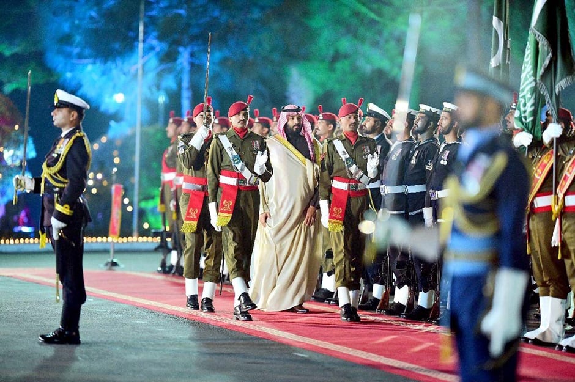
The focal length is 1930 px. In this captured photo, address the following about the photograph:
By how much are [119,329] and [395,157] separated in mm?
4959

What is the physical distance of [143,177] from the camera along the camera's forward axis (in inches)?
2032

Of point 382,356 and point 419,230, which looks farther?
point 382,356

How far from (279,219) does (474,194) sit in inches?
472

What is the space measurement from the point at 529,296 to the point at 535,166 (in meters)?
7.62

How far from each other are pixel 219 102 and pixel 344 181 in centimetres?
3465

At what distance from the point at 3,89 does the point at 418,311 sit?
89.7ft

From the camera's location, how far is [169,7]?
176 ft

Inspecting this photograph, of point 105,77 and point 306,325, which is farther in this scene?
point 105,77

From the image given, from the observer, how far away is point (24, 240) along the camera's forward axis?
42.8 meters

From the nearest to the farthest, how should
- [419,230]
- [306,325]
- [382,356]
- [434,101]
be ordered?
[419,230] → [382,356] → [306,325] → [434,101]

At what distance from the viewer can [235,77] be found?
2162 inches

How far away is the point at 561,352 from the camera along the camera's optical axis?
15.7 meters

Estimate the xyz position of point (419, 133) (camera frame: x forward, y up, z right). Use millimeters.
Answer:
(21274, 633, 1452)

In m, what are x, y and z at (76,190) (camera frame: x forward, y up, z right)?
(15.38, 0.00, -1.68)

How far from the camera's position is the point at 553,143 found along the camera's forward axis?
16283 mm

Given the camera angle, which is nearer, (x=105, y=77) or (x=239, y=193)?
(x=239, y=193)

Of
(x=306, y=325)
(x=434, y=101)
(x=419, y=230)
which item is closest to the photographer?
(x=419, y=230)

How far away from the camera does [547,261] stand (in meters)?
16.5

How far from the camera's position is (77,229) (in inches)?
620

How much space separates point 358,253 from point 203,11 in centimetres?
3534

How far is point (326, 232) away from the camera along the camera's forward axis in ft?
79.6

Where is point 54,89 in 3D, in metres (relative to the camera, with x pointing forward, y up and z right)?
(49.02, 2.58, -5.92)
